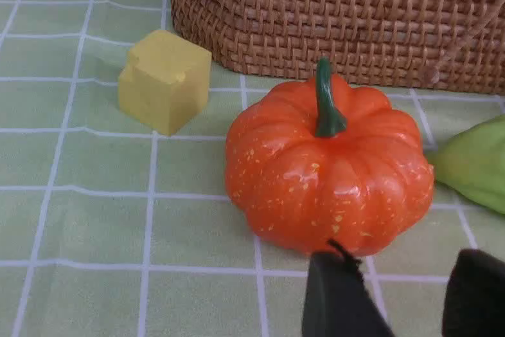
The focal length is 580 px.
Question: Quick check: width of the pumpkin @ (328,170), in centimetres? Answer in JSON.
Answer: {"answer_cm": 8.2}

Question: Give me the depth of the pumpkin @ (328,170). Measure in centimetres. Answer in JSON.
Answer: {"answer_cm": 22.2}

